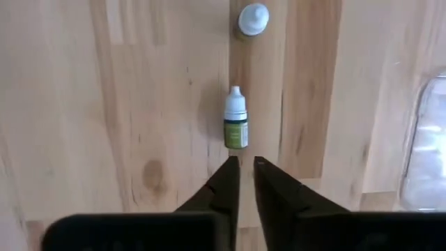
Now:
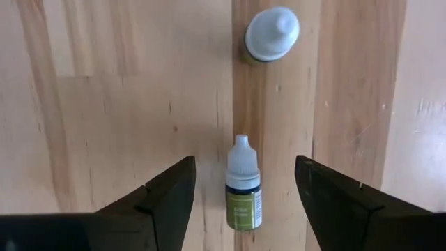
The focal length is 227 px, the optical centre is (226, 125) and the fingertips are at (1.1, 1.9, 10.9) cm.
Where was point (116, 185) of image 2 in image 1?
[148, 123]
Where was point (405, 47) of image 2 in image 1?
[342, 29]
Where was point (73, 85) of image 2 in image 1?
[122, 51]
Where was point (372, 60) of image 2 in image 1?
[321, 38]
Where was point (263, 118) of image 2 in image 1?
[249, 75]
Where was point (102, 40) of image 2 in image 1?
[143, 20]
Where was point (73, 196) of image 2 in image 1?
[118, 130]
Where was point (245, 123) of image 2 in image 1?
[237, 78]
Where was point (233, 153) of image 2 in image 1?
[229, 97]
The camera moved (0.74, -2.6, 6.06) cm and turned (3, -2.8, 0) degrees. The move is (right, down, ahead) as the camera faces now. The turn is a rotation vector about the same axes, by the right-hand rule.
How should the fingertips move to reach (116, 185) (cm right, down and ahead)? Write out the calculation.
Match in image 1: (148, 123)
Lens distortion: small
With the camera's turn undone = (148, 123) rotated by (-3, 2.8, 0) degrees = (160, 135)
Disparity in y = 135 - 185 = -50 px
Pixels from centre = 135 - 125 = 10 px
Depth = (focal length * move down - pixels from centre * move ahead) / disparity = (227 * (-2.6) - 10 * 6.06) / (-50) = (-590.2 - 60.6) / (-50) = -650.8 / (-50) = 13.0 cm
Right of the camera = (x - centre x) * depth / focal length = (116 - 226) * 13.0 / 227 = -6.3 cm
Down from the camera = (y - centre y) * depth / focal length = (185 - 125) * 13.0 / 227 = 3.4 cm
Offset = (right, down, depth) - fingertips = (-6.3, 3.4, 13.0) - (1.1, 1.9, 10.9) = (-7.4, 1.5, 2.1) cm
Between the fingers? no
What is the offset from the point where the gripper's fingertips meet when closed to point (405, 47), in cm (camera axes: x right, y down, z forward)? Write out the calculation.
Match in image 1: (342, 29)
Lens distortion: small
With the camera's turn undone = (342, 29) rotated by (-3, 2.8, 0) degrees = (354, 40)
Disparity in x = 354 - 405 = -51 px
Pixels from centre = 354 - 226 = 128 px
Depth = (focal length * move right - pixels from centre * move ahead) / disparity = (227 * 0.74 - 128 * 6.06) / (-51) = (167.98 - 775.68) / (-51) = -607.7 / (-51) = 11.9 cm
Right of the camera ≈ 9.5 cm
Down from the camera ≈ -4.2 cm
Offset = (right, down, depth) - fingertips = (9.5, -4.2, 11.9) - (1.1, 1.9, 10.9) = (8.4, -6.1, 1.0) cm
Between the fingers? no
